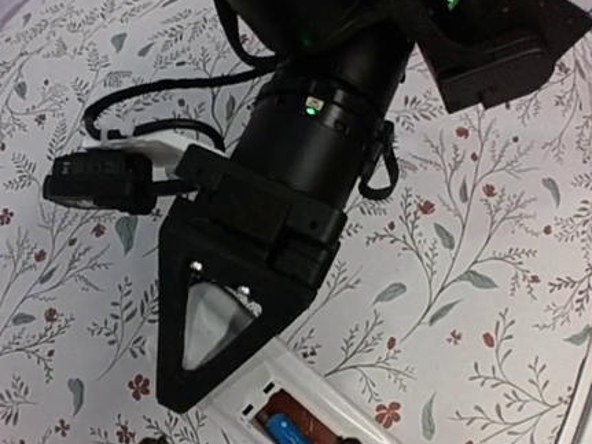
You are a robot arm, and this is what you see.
Q: How far away from the viewer does the spot at pixel (138, 290) sit in centimeters? Number only.
A: 32.8
Q: Compare the depth of the spot at pixel (94, 84) and the spot at pixel (219, 352). Which is farther?
A: spot at pixel (94, 84)
Q: Let me know the depth of the spot at pixel (440, 403). Report lengths in centimeters. Number only.
A: 28.8
Q: Work out how far the spot at pixel (478, 11) is from the camera's viewpoint. Report lengths in centimeters. Number only.
A: 16.5
Q: How far away from the viewer does the spot at pixel (25, 396) sit in centimeters? Number only.
A: 29.3
Q: Estimate how far from the lens the spot at pixel (41, 366) is. Report lengths in centimeters. Number only.
A: 30.4
Q: If I drew a straight line from the spot at pixel (41, 366) to the spot at pixel (219, 352), how long would it be in centimeters? Number only.
A: 20.6
